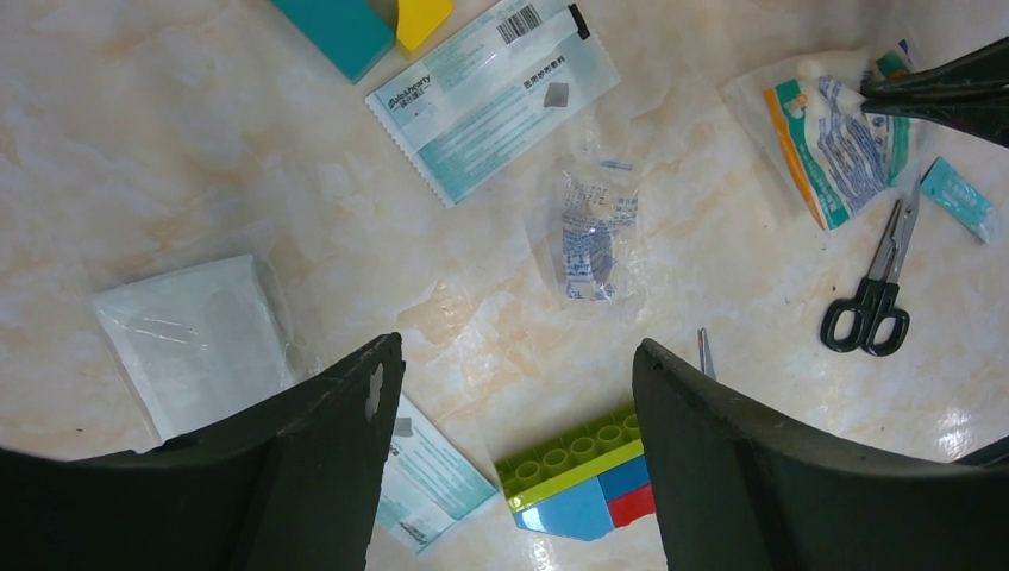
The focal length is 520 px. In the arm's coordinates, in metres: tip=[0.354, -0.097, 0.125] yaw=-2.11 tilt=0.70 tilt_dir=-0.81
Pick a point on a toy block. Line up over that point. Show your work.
Toy block: pixel (569, 514)
Where the gripper would land: (464, 281)
Error right in the image ≈ 0.049 m
Error up in the image ≈ -0.121 m
Image right, in the arm's axes = (cos(yaw), sin(yaw)) = (cos(-2.11), sin(-2.11)) = (-0.513, -0.858)
Image up, in the arm's axes = (-sin(yaw), cos(yaw)) = (0.858, -0.513)
Move = error right * image right + error up * image up = 0.049 * (-0.513, -0.858) + (-0.121) * (0.858, -0.513) = (-0.129, 0.020) m
Goal = tip + move = (0.354, -0.097) + (-0.129, 0.020) = (0.225, -0.077) m
Length of the move = sqrt((-0.129)^2 + 0.020^2) = 0.131 m
Already lined up (within 0.02 m)? 0.131 >= 0.02, so no
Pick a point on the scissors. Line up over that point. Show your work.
Scissors: pixel (873, 308)
Where the gripper would land: (464, 281)
Error right in the image ≈ 0.253 m
Error up in the image ≈ -0.028 m
Image right, in the arm's axes = (cos(yaw), sin(yaw)) = (cos(-2.11), sin(-2.11)) = (-0.513, -0.858)
Image up, in the arm's axes = (-sin(yaw), cos(yaw)) = (0.858, -0.513)
Move = error right * image right + error up * image up = 0.253 * (-0.513, -0.858) + (-0.028) * (0.858, -0.513) = (-0.154, -0.203) m
Goal = tip + move = (0.354, -0.097) + (-0.154, -0.203) = (0.200, -0.300) m
Length of the move = sqrt((-0.154)^2 + (-0.203)^2) = 0.255 m
Already lined up (within 0.02 m)? 0.255 >= 0.02, so no
